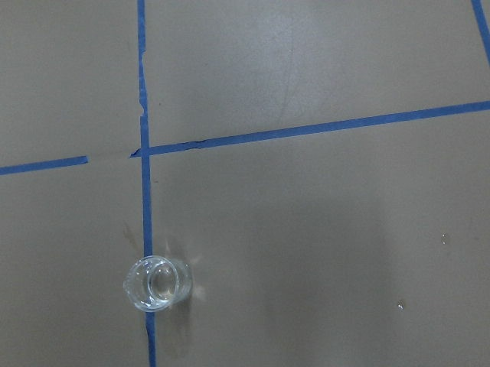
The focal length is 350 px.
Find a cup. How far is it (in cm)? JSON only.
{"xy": [157, 283], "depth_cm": 37.9}
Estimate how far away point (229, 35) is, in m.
0.434
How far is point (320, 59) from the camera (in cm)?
41.4
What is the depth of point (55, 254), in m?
0.401
